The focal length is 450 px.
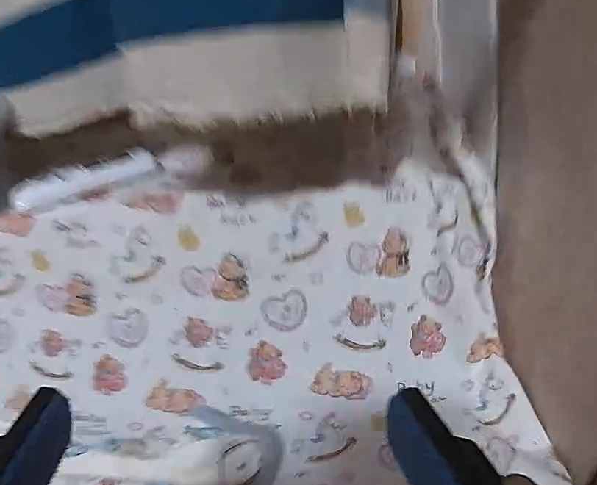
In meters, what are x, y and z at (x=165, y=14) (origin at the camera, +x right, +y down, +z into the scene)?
(-0.071, -0.132, 0.227)

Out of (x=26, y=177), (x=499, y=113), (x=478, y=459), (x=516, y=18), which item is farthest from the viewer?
(x=26, y=177)

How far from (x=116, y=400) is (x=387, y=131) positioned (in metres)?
0.317

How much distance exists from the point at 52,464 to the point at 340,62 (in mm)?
249

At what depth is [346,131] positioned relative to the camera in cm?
35.2

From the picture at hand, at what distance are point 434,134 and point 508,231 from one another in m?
0.111

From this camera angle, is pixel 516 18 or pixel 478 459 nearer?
pixel 478 459

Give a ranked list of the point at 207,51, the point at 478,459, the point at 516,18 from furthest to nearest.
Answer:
the point at 516,18 > the point at 207,51 > the point at 478,459

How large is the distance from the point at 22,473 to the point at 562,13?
0.333 m

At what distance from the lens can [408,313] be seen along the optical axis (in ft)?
1.161

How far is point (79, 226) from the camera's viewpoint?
13.36 inches

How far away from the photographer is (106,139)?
0.423m

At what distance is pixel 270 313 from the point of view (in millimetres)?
352

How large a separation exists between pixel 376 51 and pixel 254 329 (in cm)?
22.3

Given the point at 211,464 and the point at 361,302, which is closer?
the point at 211,464

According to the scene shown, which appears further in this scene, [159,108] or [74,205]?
[74,205]

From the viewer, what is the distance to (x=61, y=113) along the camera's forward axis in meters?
0.333

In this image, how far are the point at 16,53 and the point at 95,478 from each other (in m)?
0.338

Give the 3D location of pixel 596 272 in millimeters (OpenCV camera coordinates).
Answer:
(181, 14, 229)

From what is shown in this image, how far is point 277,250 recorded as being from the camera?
0.351 m

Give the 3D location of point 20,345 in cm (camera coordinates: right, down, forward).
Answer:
(-24.4, 9.1, 33.8)

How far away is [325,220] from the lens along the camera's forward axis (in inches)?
13.87

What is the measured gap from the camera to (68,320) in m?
0.345
